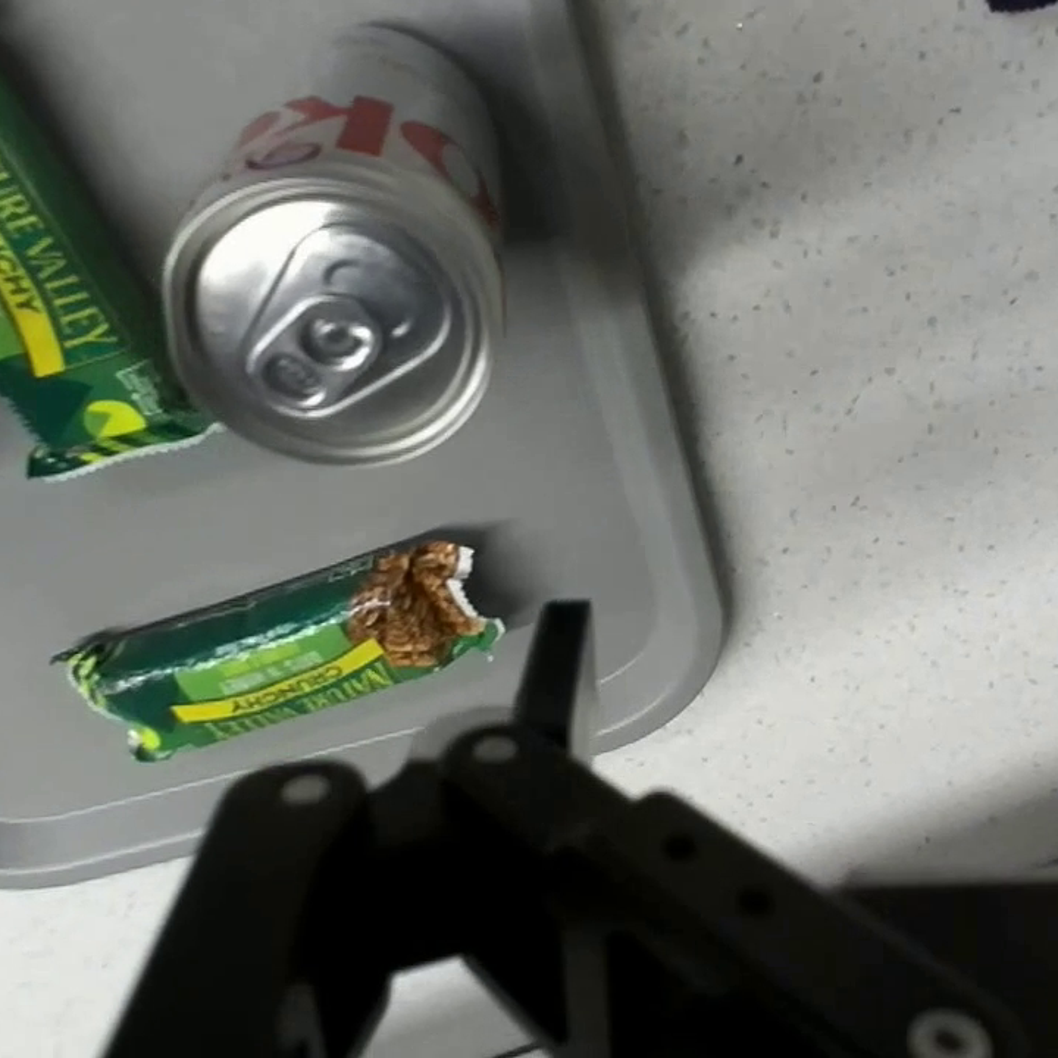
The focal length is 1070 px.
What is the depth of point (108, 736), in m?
0.369
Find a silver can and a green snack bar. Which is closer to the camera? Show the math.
Silver can: pixel (335, 266), depth ≈ 17.5 cm
Green snack bar: pixel (296, 648), depth ≈ 32.4 cm
Comparison: 17.5 < 32.4
Closer: silver can
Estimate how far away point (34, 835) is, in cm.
38.4
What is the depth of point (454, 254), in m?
0.177
